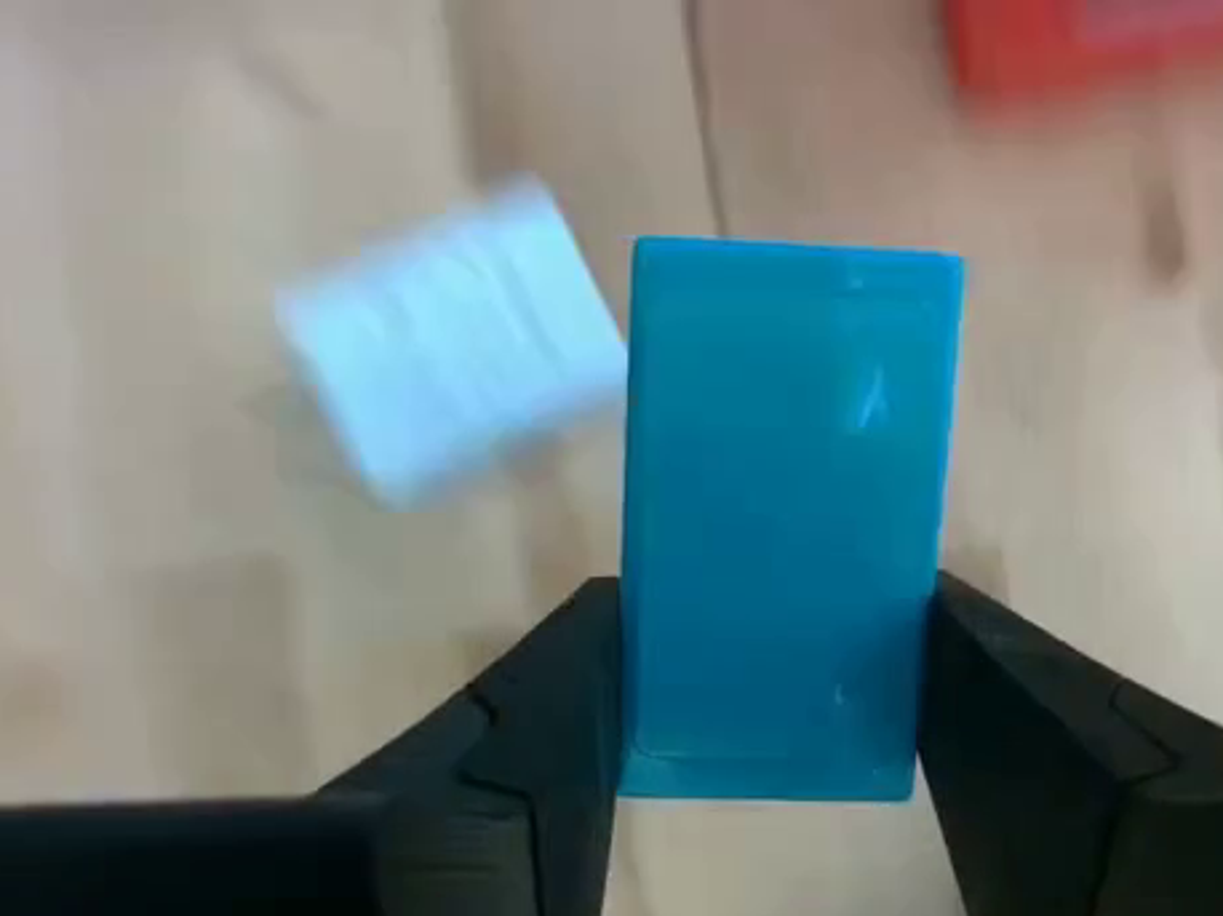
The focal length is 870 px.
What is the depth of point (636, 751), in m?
0.099
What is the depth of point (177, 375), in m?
0.159
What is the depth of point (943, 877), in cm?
16.2
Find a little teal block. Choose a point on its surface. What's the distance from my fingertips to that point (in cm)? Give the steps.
Where the fingertips would meet: at (782, 620), depth ≈ 10.9 cm
Little teal block: at (794, 337), depth ≈ 9.3 cm
Ahead = object depth - fingertip depth = 9.3 - 10.9 = -1.6 cm
Right of the fingertips ≈ 0.0 cm
Down from the fingertips ≈ -3.3 cm
Distance = √(ahead² + right² + down²) = √((-1.6)² + 0.0² + (-3.3)²) = 3.7 cm
